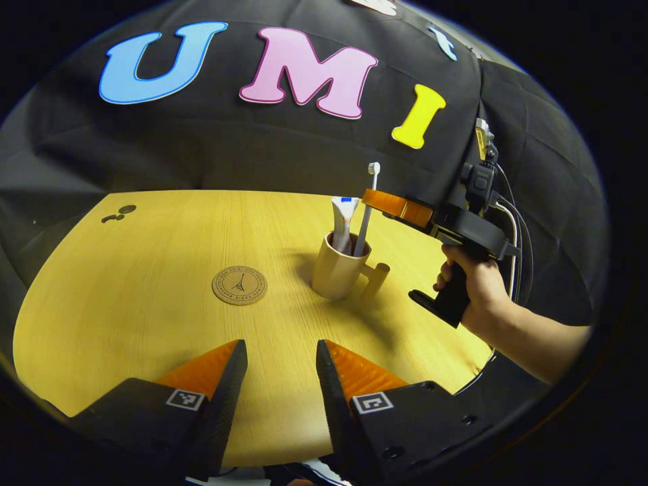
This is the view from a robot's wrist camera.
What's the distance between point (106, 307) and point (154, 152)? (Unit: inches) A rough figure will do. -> 19 inches.
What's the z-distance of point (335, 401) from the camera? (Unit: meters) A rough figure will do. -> 0.07 meters.
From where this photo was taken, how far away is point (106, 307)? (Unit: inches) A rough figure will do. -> 7 inches.
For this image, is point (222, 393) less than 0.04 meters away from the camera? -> No.
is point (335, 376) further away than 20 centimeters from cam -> No.
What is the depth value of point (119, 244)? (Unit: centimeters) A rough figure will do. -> 30 centimeters.
